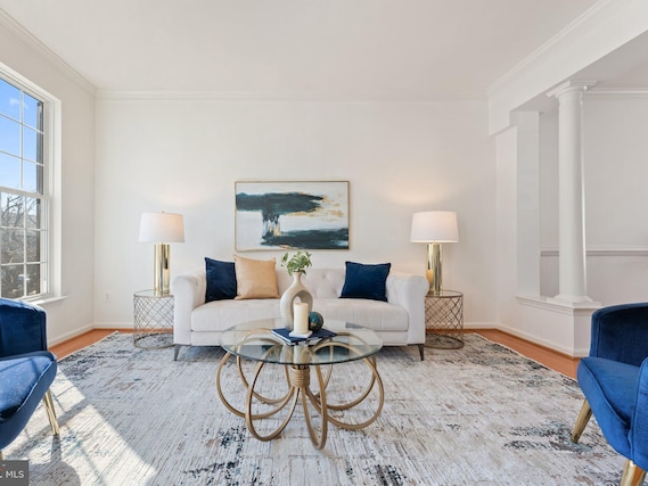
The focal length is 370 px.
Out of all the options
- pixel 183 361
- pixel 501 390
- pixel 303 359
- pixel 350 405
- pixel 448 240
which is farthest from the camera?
pixel 448 240

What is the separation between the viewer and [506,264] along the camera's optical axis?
411 cm

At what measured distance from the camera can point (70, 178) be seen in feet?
11.8

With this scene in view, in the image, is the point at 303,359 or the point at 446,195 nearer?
the point at 303,359

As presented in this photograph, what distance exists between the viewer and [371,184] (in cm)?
418

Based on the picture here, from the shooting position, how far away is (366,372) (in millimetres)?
2716

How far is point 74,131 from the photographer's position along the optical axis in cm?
368

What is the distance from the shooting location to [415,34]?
117 inches

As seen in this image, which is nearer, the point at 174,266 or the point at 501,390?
the point at 501,390

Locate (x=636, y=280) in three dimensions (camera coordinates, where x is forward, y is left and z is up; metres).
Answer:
(4.19, -3.49, -0.42)

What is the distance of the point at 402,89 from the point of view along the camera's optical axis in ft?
13.3

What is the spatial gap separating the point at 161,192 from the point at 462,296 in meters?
3.49

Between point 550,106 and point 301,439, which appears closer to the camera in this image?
point 301,439

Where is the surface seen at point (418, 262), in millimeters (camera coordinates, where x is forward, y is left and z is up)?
(4183, -1071, -220)

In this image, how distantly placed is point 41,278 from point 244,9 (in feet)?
9.86

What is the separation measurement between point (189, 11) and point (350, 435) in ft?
9.82

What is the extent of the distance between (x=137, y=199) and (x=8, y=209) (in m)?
1.21

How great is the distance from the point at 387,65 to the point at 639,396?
3215mm

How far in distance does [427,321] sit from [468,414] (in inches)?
82.6

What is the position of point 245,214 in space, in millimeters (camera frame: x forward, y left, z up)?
(4083, 886, 320)

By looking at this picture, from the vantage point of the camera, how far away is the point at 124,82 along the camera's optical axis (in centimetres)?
382

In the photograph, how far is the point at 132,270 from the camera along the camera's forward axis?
4.04m

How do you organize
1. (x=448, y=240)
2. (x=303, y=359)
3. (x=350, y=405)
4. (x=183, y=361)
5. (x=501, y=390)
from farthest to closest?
1. (x=448, y=240)
2. (x=183, y=361)
3. (x=501, y=390)
4. (x=350, y=405)
5. (x=303, y=359)
